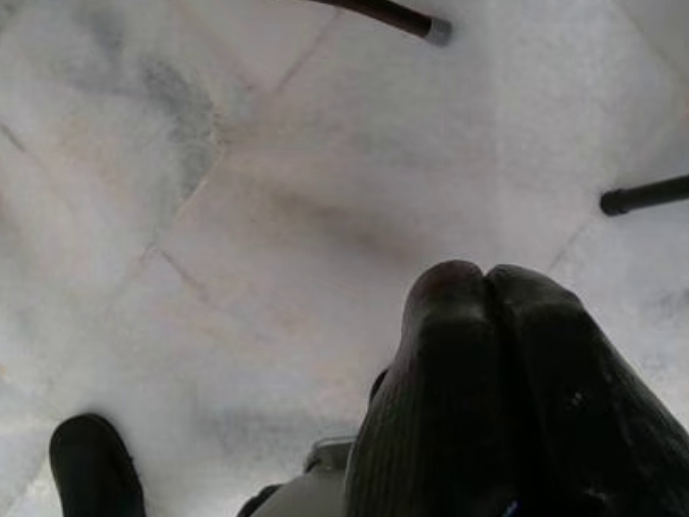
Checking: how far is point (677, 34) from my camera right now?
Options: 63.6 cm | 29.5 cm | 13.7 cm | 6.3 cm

63.6 cm

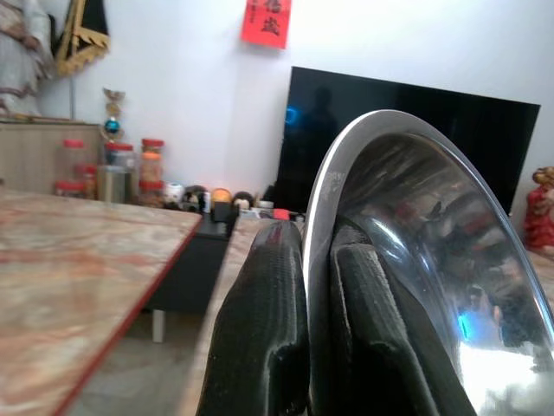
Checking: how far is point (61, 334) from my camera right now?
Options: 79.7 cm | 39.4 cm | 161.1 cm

39.4 cm

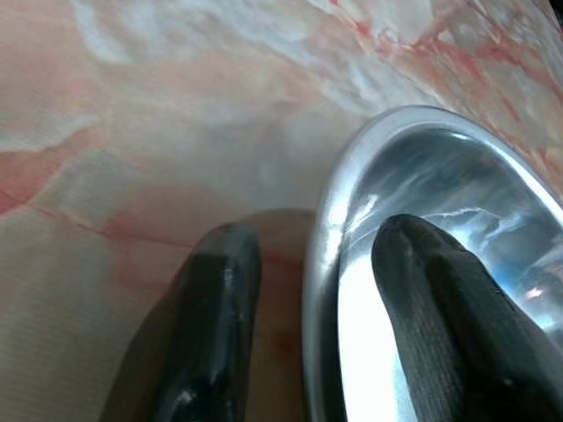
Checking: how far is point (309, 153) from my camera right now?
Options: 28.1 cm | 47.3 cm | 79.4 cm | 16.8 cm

16.8 cm

